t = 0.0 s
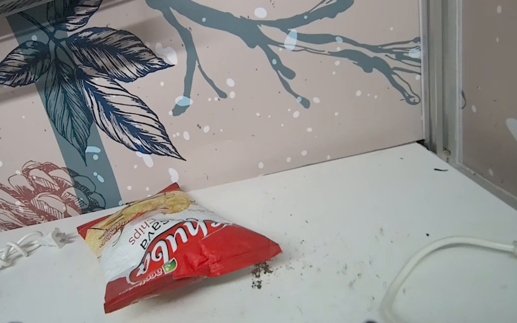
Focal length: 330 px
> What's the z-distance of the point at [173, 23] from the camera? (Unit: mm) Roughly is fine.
roughly 522mm
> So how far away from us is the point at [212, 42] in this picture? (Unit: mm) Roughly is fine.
roughly 542mm
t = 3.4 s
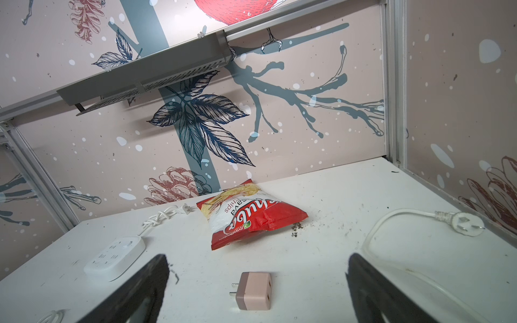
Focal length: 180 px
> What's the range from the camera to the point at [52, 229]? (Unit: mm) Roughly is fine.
roughly 683mm
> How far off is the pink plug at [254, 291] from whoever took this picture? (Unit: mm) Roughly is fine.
roughly 258mm
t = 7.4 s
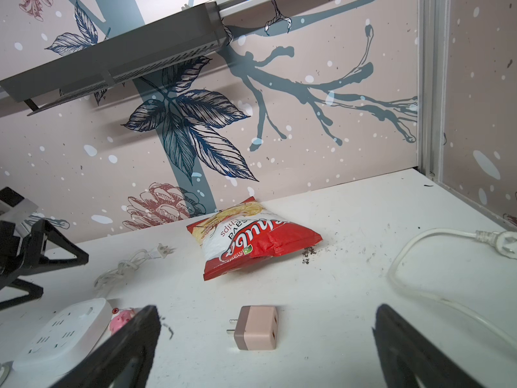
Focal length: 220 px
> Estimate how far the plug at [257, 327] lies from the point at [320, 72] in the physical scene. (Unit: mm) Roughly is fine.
roughly 491mm
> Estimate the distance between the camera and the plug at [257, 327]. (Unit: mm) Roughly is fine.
roughly 256mm
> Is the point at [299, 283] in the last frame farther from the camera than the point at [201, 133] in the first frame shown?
no
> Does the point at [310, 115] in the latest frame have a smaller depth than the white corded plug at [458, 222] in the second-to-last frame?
no
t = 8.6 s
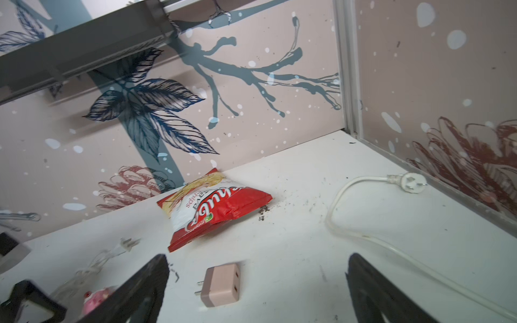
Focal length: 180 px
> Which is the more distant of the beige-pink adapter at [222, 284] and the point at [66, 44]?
the point at [66, 44]
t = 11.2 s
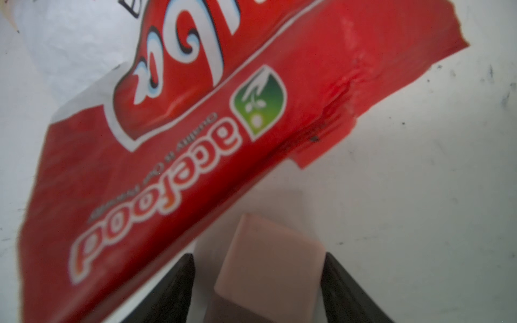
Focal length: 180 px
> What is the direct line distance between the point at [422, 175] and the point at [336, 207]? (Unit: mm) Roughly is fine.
roughly 57mm
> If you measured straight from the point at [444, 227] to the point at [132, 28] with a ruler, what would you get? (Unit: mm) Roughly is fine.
roughly 185mm
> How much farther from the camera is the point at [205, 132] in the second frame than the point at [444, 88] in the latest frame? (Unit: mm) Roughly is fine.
478mm
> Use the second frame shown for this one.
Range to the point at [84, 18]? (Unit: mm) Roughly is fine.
roughly 516mm
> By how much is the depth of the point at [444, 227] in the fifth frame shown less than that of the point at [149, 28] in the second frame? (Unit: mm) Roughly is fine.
412mm
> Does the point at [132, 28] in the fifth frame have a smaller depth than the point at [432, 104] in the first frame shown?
yes
